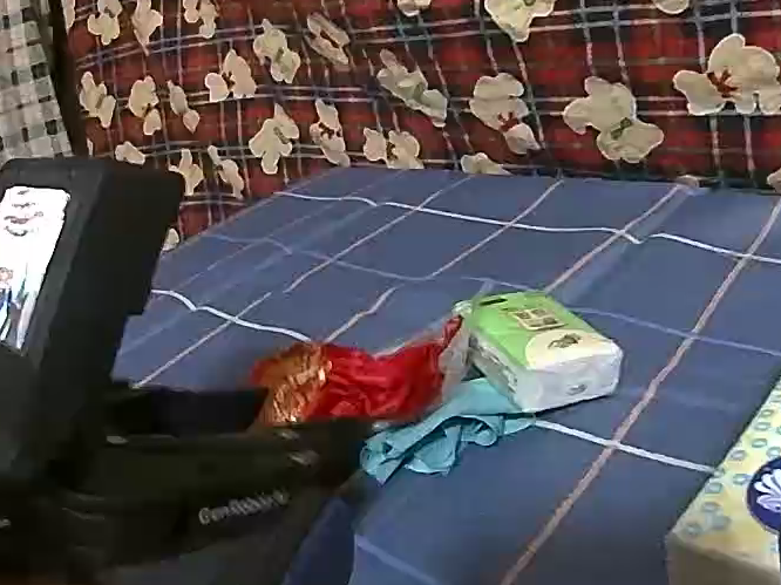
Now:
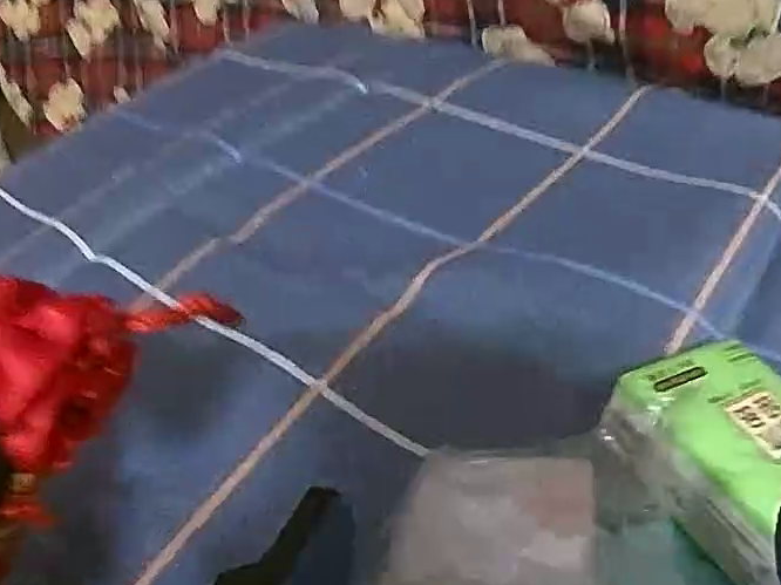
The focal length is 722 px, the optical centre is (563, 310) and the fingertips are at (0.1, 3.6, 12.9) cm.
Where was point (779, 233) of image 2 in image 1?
[626, 250]
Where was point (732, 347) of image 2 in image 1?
[537, 295]
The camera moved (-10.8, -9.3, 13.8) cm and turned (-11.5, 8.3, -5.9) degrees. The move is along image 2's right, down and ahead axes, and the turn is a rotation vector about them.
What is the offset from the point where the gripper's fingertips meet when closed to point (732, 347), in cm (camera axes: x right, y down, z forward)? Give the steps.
In image 1: (537, 295)
Lens distortion: small
Corrected for the turn = (537, 295) rotated by (11.5, -8.3, 5.9) degrees = (438, 138)
Disparity in x = 438 − 732 = -294 px
Pixels from centre = 438 − 563 = -125 px
Depth = (focal length × move right − pixels from centre × move ahead) ÷ disparity = (722 × (-10.8) − (-125) × 13.8) ÷ (-294) = (-7797.6 − (-1725)) ÷ (-294) = -6072.6 ÷ (-294) = 20.7 cm
Right of the camera = (x − centre x) × depth ÷ focal length = (732 − 563) × 20.7 ÷ 722 = 4.8 cm
Down from the camera = (y − centre y) × depth ÷ focal length = (347 − 310) × 20.7 ÷ 722 = 1.1 cm
Offset = (right, down, depth) − fingertips = (4.8, 1.1, 20.7) − (0.1, 3.6, 12.9) = (4.7, -2.5, 7.8) cm
Would the fingertips close on that exact spot? no
